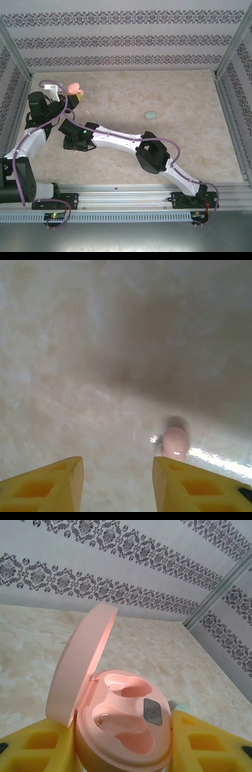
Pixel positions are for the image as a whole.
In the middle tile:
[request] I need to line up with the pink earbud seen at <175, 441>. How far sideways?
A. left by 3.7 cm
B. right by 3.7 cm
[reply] B.
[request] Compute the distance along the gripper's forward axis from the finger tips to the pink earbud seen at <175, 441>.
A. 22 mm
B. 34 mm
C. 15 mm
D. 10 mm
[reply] B.
